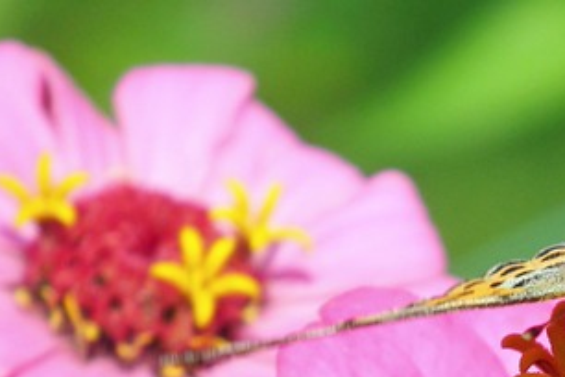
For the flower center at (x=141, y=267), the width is 2cm.
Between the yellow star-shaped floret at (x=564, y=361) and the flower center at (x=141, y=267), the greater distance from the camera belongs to the flower center.
